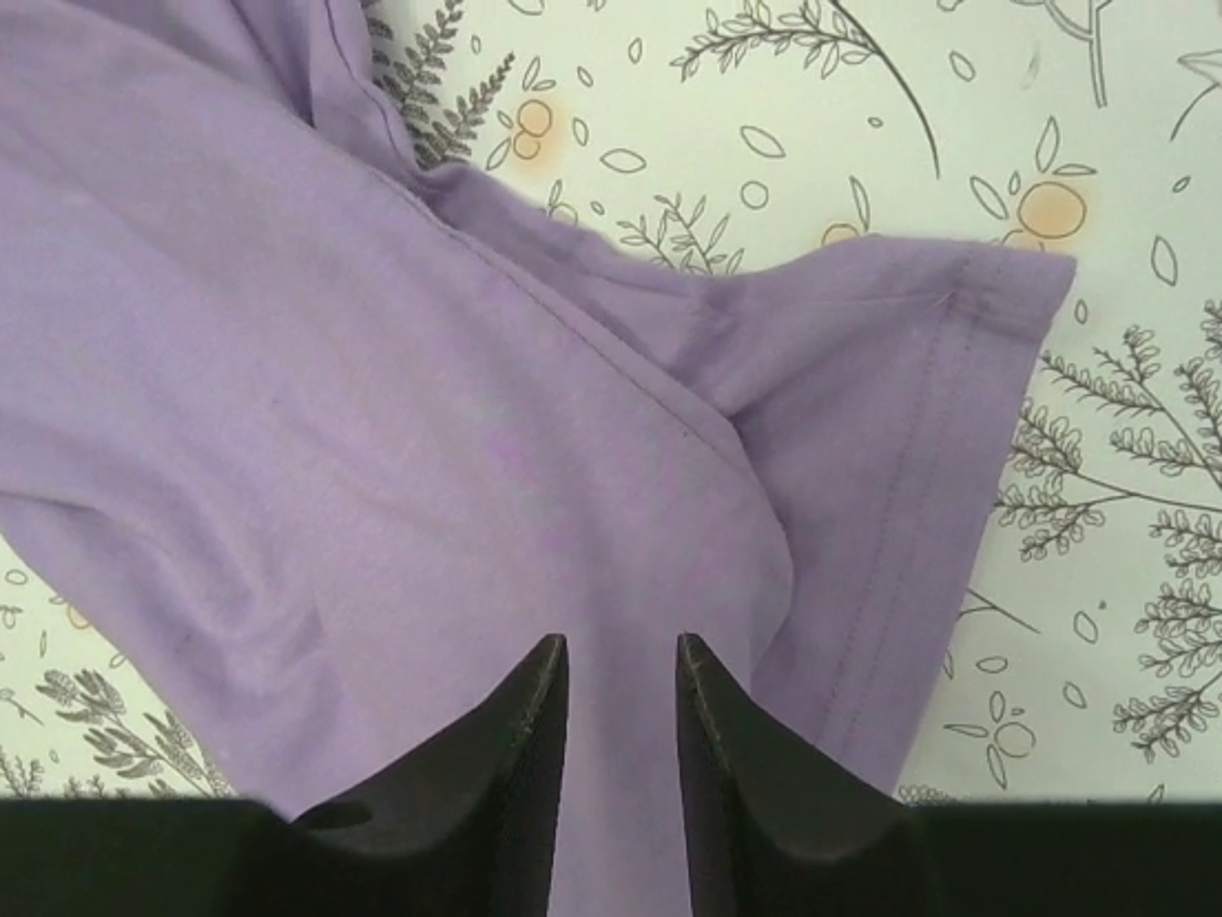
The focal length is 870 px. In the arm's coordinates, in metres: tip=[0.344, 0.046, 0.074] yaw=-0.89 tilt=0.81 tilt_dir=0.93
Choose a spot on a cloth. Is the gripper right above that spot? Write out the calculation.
Cloth: pixel (339, 426)
Where the gripper would land: (672, 610)
Gap right in the image ≈ -0.083 m
Gap up in the image ≈ 0.040 m
Image right, in the arm's axes = (cos(yaw), sin(yaw)) = (cos(-0.89), sin(-0.89)) = (0.629, -0.777)
Image up, in the arm's axes = (-sin(yaw), cos(yaw)) = (0.777, 0.629)
Move = gap right × image right + gap up × image up = -0.083 × (0.629, -0.777) + 0.040 × (0.777, 0.629) = (-0.021, 0.090) m
New position = tip + move = (0.344, 0.046) + (-0.021, 0.090) = (0.323, 0.136) m
Length of the move = √((-0.021)² + 0.090²) = 0.092 m
Lined up (within 0.02 m)? 0.092 ≥ 0.02, so no
